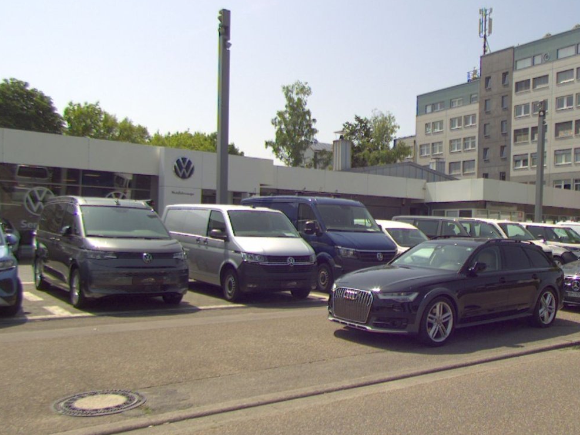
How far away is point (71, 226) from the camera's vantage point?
36.5 feet

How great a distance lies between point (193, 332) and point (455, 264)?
4.52 meters

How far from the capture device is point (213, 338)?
804 centimetres

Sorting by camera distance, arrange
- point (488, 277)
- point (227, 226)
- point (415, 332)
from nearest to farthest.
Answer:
1. point (415, 332)
2. point (488, 277)
3. point (227, 226)

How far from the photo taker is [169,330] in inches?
341

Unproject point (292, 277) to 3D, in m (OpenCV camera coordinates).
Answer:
(0.07, 1.15, 11.72)

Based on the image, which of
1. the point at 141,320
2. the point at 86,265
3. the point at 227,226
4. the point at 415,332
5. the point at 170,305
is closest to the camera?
the point at 415,332

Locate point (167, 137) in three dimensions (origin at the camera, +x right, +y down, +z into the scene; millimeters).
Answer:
(-15279, -9600, 76569)

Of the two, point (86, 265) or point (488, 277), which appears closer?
point (488, 277)

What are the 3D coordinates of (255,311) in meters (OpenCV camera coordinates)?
(-0.61, 1.65, 10.62)

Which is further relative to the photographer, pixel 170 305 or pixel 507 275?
pixel 170 305

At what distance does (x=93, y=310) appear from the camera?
34.1 feet

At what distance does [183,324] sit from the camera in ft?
30.1

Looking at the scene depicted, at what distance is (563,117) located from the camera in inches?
2575

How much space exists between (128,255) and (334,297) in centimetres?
383

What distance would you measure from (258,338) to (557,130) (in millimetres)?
65969

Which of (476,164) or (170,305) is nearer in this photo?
(170,305)

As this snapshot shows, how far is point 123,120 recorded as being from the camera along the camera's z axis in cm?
6923

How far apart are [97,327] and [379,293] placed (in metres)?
4.16

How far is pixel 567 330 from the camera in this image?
9240mm

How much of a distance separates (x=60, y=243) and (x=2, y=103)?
59.1m

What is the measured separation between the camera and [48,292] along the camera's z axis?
41.7ft

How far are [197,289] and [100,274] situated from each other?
3.97 metres
